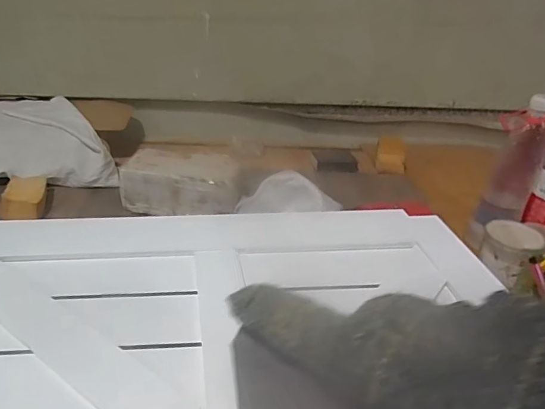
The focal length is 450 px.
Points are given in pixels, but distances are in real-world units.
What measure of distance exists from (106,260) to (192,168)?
521 mm

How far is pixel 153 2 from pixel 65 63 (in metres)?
0.289

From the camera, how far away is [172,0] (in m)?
1.109

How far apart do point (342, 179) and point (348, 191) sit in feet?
0.220

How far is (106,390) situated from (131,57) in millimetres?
1091

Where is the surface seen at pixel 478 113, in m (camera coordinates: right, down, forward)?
(0.518, -0.234, 1.251)

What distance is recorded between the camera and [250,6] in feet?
3.754

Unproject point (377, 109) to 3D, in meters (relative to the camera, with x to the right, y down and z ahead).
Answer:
(0.275, -0.257, 1.278)

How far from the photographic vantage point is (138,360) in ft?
0.853

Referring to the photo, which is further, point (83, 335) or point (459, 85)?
point (459, 85)

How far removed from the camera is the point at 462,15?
3.847 feet

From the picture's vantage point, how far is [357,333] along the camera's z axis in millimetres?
152

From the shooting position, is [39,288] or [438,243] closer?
[39,288]

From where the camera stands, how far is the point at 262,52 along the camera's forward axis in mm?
1193

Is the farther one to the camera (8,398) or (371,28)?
(371,28)

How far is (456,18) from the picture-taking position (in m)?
1.175

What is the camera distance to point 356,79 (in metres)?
1.246

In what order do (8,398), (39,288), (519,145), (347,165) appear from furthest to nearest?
(347,165) → (519,145) → (39,288) → (8,398)

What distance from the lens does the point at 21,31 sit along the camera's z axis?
3.580 ft

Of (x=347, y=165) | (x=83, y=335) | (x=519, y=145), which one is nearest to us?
(x=83, y=335)

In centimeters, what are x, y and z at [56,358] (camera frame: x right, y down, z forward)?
(-13.2, 9.4, 25.5)

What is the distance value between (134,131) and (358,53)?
634mm

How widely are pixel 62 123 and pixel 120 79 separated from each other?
26.1 cm
